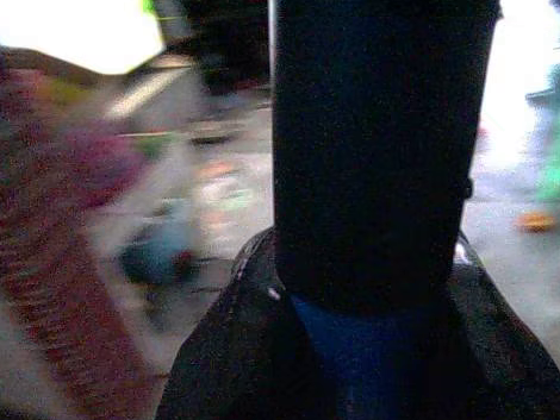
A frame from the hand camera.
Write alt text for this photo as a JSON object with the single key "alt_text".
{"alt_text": "A blurry view with a large black upright shape in the middle, a dark blue area below it, a reddish ridged strip on the left and a pale floor behind."}
Hey, which is nearer the camera, the point at (97,344) or the spot seen at (364,417)?
The spot seen at (364,417)
Please report the distance between the lens and the point at (124,190). Use centimetres.
105.2cm
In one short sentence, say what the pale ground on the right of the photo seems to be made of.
It looks like a smooth, hard surface such as concrete, though the blur makes it hard to be sure.
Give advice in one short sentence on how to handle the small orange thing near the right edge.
Wait for a sharper view before reaching for it, then grip it gently, since it's too blurry to tell what it is.
